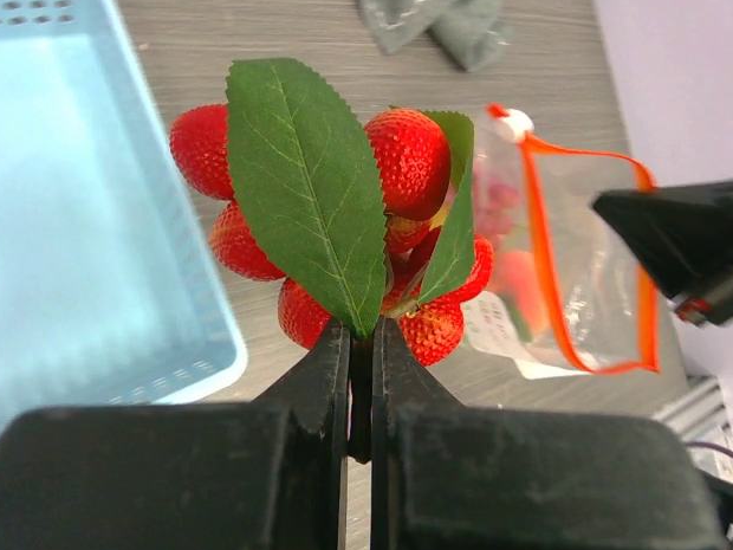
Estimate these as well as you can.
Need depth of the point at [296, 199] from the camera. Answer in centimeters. 11.9 cm
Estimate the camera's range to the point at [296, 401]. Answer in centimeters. 8.1 cm
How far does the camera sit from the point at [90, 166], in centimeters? 34.4 cm
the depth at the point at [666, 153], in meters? 0.682 m
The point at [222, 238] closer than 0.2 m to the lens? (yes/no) yes
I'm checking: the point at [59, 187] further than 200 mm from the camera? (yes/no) yes
